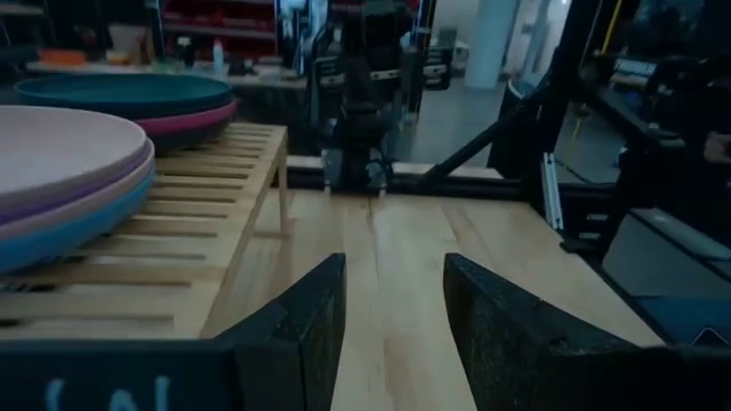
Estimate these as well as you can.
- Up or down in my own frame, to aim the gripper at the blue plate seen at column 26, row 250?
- Move down.
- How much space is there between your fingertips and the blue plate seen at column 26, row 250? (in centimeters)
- About 19.2 cm straight-line.
